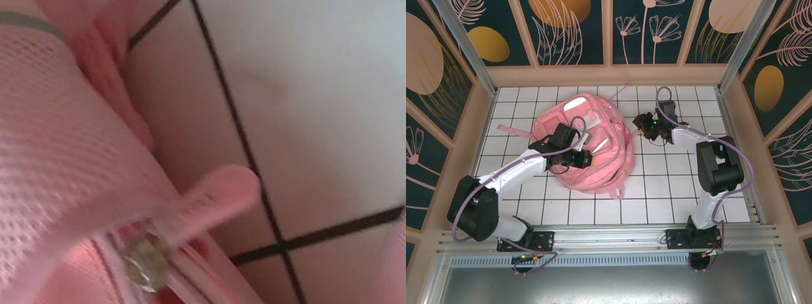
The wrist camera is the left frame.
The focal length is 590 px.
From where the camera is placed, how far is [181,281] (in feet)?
0.499

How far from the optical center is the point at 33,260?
0.510 feet

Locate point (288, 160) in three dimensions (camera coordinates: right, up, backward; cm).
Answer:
(2.8, -0.3, -19.2)

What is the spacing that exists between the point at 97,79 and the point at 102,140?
77mm

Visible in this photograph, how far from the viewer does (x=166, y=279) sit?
0.152 meters

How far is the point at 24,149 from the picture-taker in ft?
0.548

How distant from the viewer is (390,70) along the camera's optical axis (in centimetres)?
15.6

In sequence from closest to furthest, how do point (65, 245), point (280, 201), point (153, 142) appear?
point (65, 245) < point (280, 201) < point (153, 142)

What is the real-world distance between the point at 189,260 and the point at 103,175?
34mm

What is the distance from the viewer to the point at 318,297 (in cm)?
19.2

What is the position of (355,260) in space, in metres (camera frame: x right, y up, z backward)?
(0.046, -0.033, -0.177)

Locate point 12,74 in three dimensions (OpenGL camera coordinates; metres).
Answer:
(-0.059, 0.024, -0.184)

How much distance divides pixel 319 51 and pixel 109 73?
4.10 inches

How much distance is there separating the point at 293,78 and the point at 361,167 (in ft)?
0.119

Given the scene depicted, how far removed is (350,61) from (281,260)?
2.95 inches

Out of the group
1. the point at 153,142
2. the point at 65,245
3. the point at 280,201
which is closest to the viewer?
the point at 65,245

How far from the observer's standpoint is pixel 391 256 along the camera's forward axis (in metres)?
0.166

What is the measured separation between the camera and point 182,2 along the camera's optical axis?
0.221m

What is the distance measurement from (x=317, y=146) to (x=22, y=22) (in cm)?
10.6

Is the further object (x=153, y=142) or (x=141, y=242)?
(x=153, y=142)

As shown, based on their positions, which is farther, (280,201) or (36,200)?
(280,201)

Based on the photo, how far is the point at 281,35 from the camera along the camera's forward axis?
18.5cm

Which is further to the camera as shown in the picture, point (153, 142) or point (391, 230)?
point (153, 142)
